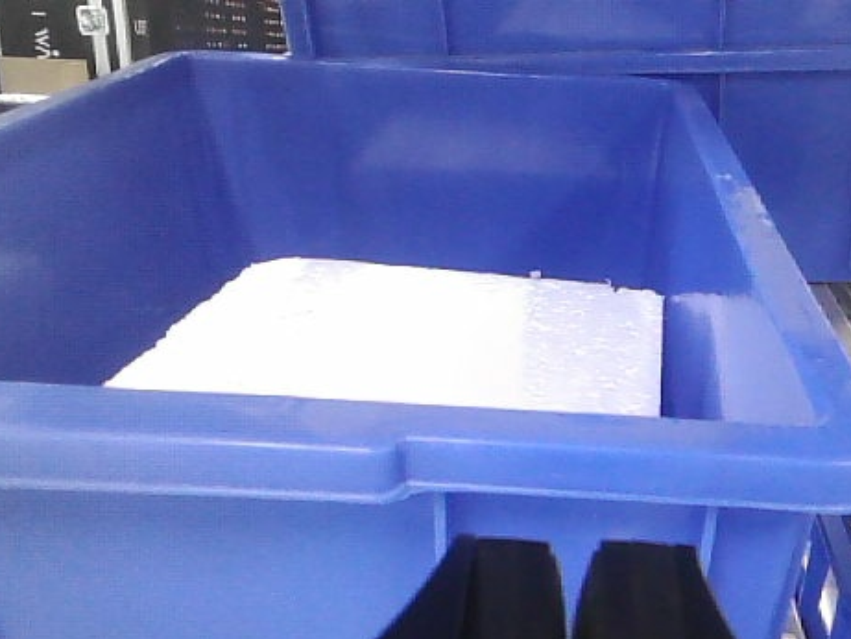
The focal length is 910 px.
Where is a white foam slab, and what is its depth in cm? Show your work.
Pixel: (403, 331)
Edges: (179, 321), (660, 348)
Apparent span = √((660 - 179)² + (348 - 321)²) = 482 px
Actual span ≈ 24.4 cm
Depth = focal length × actual span / apparent span = 910 × 24.4 / 482 = 46.1 cm
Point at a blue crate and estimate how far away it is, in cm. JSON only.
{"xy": [346, 610], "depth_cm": 24.6}
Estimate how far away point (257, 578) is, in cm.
24.0
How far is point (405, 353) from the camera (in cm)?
44.4
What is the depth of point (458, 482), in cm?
20.5
